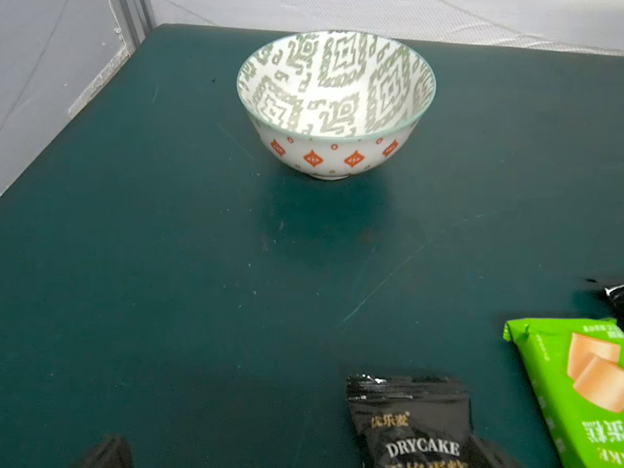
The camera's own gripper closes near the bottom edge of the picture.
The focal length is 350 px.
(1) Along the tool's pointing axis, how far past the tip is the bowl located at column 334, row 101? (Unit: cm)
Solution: approx. 23.9 centimeters
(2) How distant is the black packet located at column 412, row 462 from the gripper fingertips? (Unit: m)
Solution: approx. 0.054 meters
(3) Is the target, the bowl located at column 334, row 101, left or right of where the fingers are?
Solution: right
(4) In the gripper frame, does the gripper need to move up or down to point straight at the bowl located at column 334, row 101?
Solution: up
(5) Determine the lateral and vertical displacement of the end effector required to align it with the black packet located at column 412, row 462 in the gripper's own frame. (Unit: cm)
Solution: right 4.2 centimeters, down 2.9 centimeters
